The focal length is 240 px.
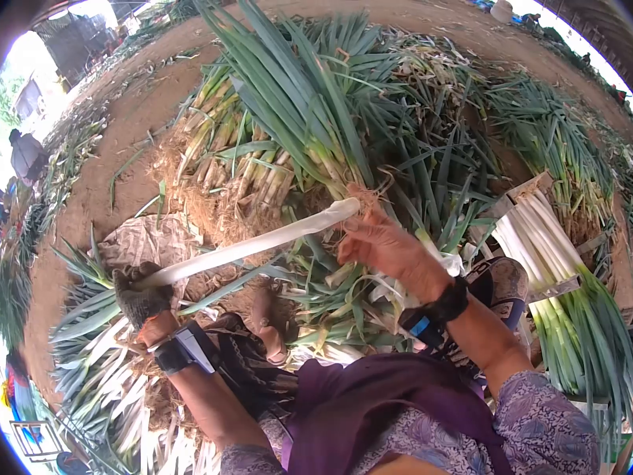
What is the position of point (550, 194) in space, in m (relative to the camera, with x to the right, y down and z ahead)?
(1.024, -0.208, 0.682)

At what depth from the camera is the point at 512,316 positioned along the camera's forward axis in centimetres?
28.7

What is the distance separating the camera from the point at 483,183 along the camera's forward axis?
0.75 meters

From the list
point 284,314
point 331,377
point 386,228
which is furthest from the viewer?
point 284,314

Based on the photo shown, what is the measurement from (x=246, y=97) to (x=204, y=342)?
58.2 centimetres

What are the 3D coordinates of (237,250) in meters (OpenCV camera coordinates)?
(-0.095, 0.015, 0.280)

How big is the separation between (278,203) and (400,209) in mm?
361

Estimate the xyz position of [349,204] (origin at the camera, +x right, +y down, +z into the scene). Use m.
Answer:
(0.040, -0.041, 0.295)

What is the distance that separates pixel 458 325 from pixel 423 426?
141 mm

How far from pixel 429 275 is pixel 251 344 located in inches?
13.01

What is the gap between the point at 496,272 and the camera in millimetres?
320

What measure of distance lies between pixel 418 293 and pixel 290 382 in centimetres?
25.3

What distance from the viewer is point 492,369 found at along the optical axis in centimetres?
22.2

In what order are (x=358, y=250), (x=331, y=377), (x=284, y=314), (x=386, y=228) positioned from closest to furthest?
(x=386, y=228) → (x=358, y=250) → (x=331, y=377) → (x=284, y=314)

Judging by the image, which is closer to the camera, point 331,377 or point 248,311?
point 331,377

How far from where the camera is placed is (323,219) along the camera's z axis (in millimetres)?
287

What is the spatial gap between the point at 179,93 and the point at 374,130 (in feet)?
4.87

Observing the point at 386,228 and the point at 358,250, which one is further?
the point at 358,250

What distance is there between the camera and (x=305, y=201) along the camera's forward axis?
0.72 m

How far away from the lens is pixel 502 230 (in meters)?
0.51

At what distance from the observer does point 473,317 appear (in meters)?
0.25

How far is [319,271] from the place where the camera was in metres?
0.76

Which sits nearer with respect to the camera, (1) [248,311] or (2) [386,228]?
(2) [386,228]
